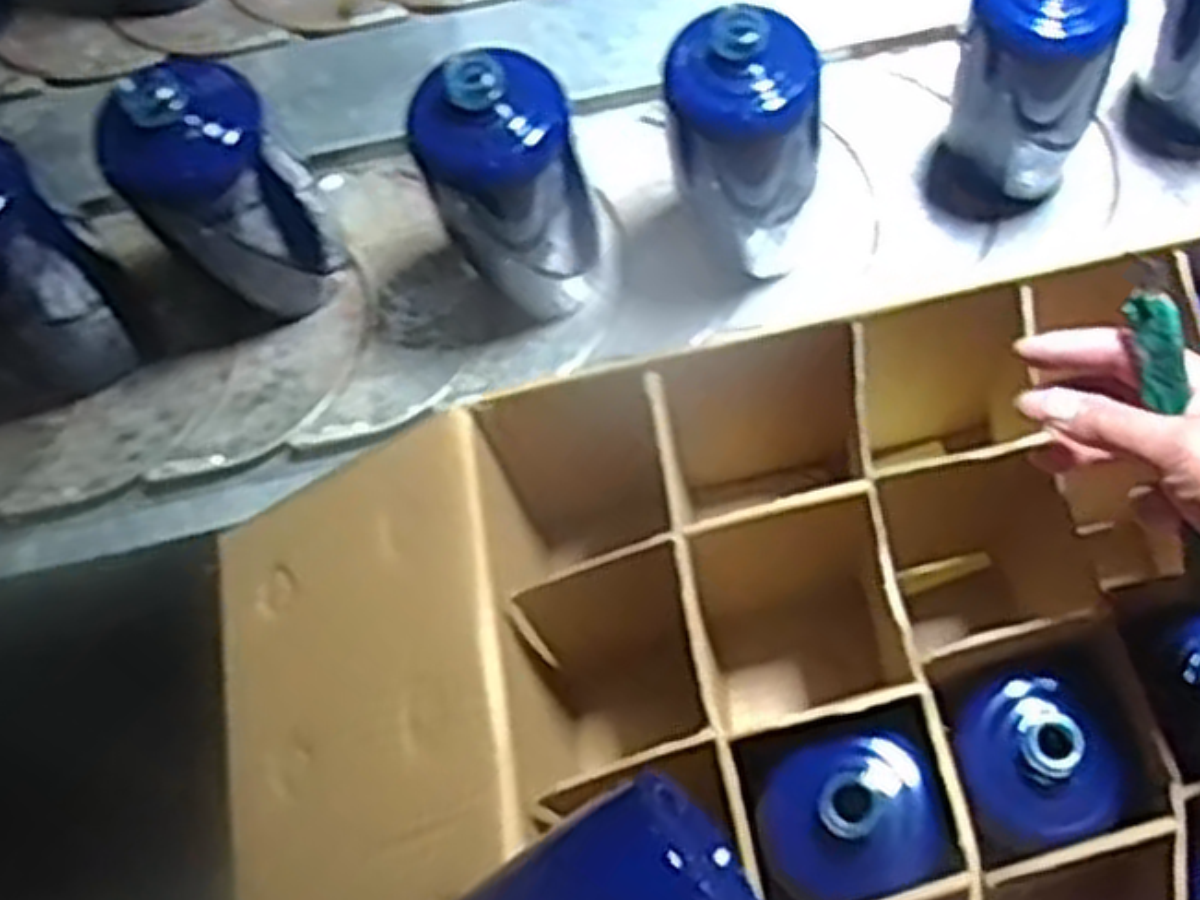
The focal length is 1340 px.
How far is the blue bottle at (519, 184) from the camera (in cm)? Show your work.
Endpoints: (454, 54), (574, 315)
Real span ≈ 15.3 cm
Span in pixels = √((574 − 454)² + (315 − 54)²) = 287 px
Depth = focal length × real span ÷ span in pixels = 1340 × 15.3 ÷ 287 = 71.4 cm
